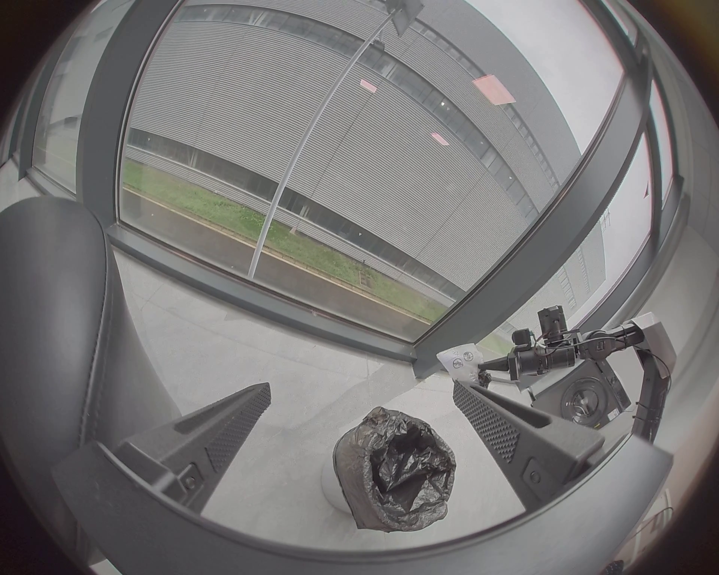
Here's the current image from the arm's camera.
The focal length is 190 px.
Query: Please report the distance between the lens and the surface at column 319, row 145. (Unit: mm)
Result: about 409 mm
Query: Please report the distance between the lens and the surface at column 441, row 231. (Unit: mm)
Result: about 563 mm
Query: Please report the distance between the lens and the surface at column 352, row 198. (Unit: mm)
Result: about 500 mm
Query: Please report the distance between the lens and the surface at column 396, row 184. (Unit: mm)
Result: about 478 mm
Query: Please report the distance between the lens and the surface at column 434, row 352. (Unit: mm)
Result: about 773 mm
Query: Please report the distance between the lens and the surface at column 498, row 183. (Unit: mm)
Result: about 464 mm
